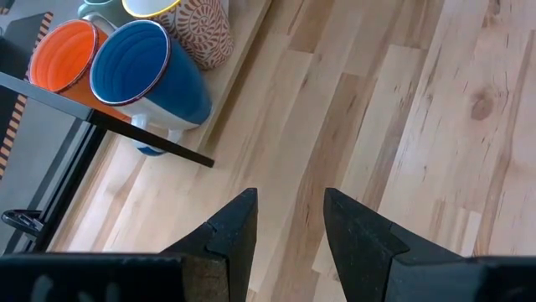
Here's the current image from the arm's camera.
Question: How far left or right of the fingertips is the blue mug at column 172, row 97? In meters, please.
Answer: 0.101 m to the left.

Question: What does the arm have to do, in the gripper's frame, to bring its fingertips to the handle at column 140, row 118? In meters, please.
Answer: 0.131 m to the left, 0.000 m up and 0.148 m forward.

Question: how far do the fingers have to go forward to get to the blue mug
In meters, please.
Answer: 0.154 m.

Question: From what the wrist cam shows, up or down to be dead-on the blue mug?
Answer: Up.

